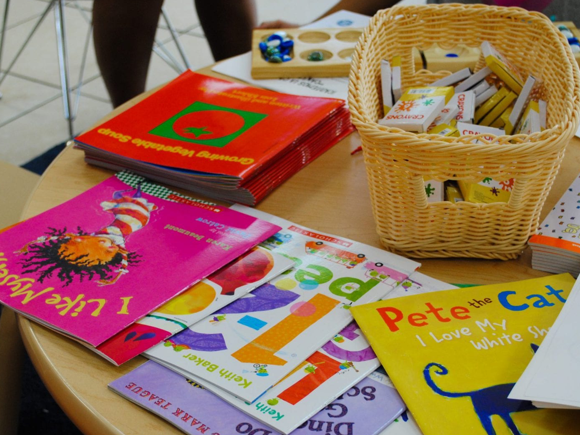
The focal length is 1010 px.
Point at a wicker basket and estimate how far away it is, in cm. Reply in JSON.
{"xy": [461, 153], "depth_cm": 85.8}
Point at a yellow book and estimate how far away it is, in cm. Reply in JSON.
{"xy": [476, 404], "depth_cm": 78.9}
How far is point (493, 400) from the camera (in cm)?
79.2
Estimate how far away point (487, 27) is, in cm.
110.6
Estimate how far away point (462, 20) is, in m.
1.12
